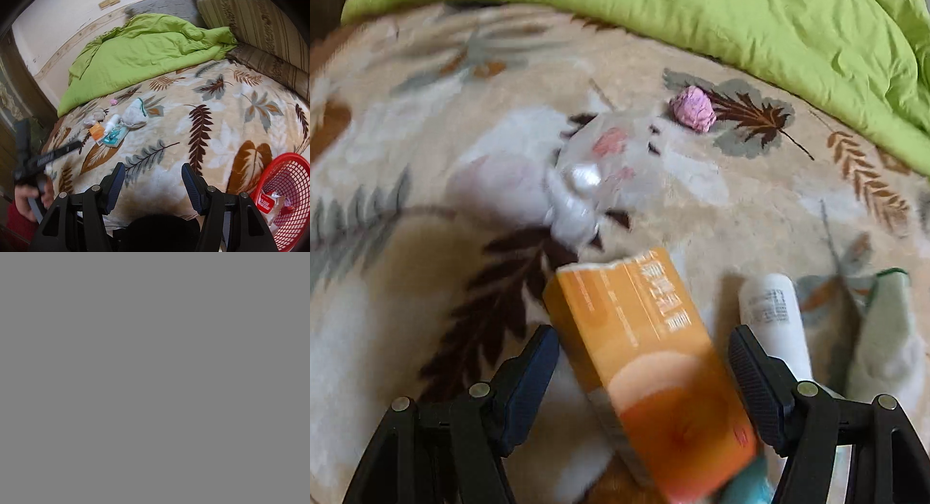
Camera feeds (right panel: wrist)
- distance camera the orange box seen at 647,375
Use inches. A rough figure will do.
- around 4in
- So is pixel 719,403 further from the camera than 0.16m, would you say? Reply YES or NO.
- NO
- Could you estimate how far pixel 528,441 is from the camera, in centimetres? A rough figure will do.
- around 10cm
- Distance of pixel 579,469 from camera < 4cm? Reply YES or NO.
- NO
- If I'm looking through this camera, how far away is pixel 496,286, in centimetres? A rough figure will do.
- around 12cm
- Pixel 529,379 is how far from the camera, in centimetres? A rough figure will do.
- around 9cm
